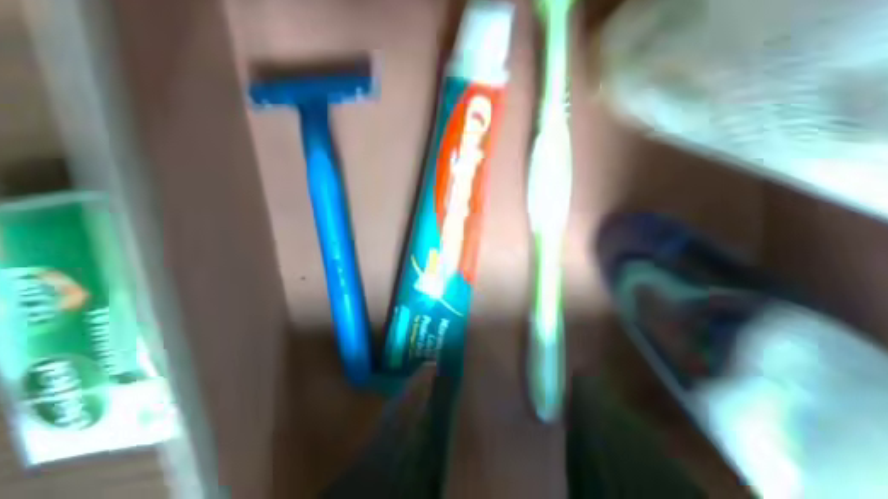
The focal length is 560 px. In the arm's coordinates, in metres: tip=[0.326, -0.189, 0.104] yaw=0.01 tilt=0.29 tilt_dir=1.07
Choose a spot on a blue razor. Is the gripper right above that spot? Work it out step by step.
Blue razor: at (331, 227)
Spot straight below the gripper: (448, 228)
Gap right in the picture ≈ -0.041 m
Gap up in the picture ≈ 0.001 m
Picture right, in the arm's axes = (cos(yaw), sin(yaw)) = (cos(0.01), sin(0.01)) = (1.000, 0.010)
Picture up, in the arm's axes = (-sin(yaw), cos(yaw)) = (-0.010, 1.000)
Move = gap right × picture right + gap up × picture up = -0.041 × (1.000, 0.010) + 0.001 × (-0.010, 1.000) = (-0.041, 0.001) m
New position = tip + move = (0.326, -0.189) + (-0.041, 0.001) = (0.285, -0.188) m
Distance to move = √((-0.041)² + 0.001²) = 0.041 m
Lined up (within 0.02 m)? 0.041 ≥ 0.02, so no
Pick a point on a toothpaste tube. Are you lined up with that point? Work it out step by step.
Toothpaste tube: at (447, 212)
Spot straight below the gripper: (448, 228)
Gap right in the picture ≈ 0.000 m
Gap up in the picture ≈ 0.006 m
Picture right, in the arm's axes = (cos(yaw), sin(yaw)) = (cos(0.01), sin(0.01)) = (1.000, 0.010)
Picture up, in the arm's axes = (-sin(yaw), cos(yaw)) = (-0.010, 1.000)
Move = gap right × picture right + gap up × picture up = 0.000 × (1.000, 0.010) + 0.006 × (-0.010, 1.000) = (0.000, 0.006) m
New position = tip + move = (0.326, -0.189) + (0.000, 0.006) = (0.326, -0.183) m
Distance to move = √(0.000² + 0.006²) = 0.006 m
Lined up (within 0.02 m)? 0.006 < 0.02, so yes
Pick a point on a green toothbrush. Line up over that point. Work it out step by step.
Green toothbrush: at (547, 176)
Spot straight below the gripper: (448, 228)
Gap right in the picture ≈ 0.038 m
Gap up in the picture ≈ 0.017 m
Picture right, in the arm's axes = (cos(yaw), sin(yaw)) = (cos(0.01), sin(0.01)) = (1.000, 0.010)
Picture up, in the arm's axes = (-sin(yaw), cos(yaw)) = (-0.010, 1.000)
Move = gap right × picture right + gap up × picture up = 0.038 × (1.000, 0.010) + 0.017 × (-0.010, 1.000) = (0.038, 0.017) m
New position = tip + move = (0.326, -0.189) + (0.038, 0.017) = (0.364, -0.172) m
Distance to move = √(0.038² + 0.017²) = 0.042 m
Already lined up (within 0.02 m)? 0.042 ≥ 0.02, so no
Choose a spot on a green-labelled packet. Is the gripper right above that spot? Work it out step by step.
Green-labelled packet: at (67, 326)
Spot straight below the gripper: (448, 228)
Gap right in the picture ≈ -0.119 m
Gap up in the picture ≈ -0.023 m
Picture right, in the arm's axes = (cos(yaw), sin(yaw)) = (cos(0.01), sin(0.01)) = (1.000, 0.010)
Picture up, in the arm's axes = (-sin(yaw), cos(yaw)) = (-0.010, 1.000)
Move = gap right × picture right + gap up × picture up = -0.119 × (1.000, 0.010) + (-0.023) × (-0.010, 1.000) = (-0.119, -0.024) m
New position = tip + move = (0.326, -0.189) + (-0.119, -0.024) = (0.207, -0.213) m
Distance to move = √((-0.119)² + (-0.024)²) = 0.121 m
Lined up (within 0.02 m)? 0.121 ≥ 0.02, so no
